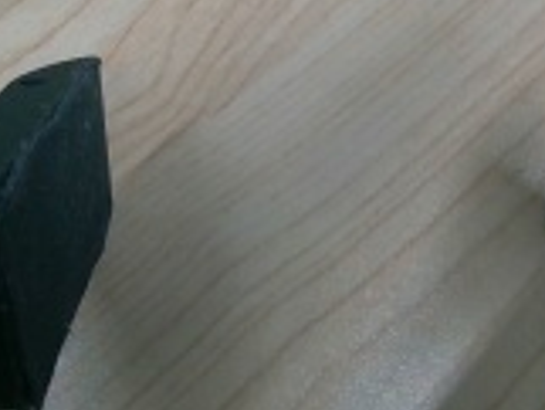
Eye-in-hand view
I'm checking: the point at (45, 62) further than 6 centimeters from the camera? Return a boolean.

true

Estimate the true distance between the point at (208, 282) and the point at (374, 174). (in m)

Around 0.029 meters.

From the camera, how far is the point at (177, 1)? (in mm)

It's roughly 120 millimeters from the lens.

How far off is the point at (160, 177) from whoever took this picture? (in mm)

I'd say 109 millimeters.

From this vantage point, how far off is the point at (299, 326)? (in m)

0.102 meters.

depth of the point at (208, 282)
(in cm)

It's roughly 10.4 centimeters from the lens.

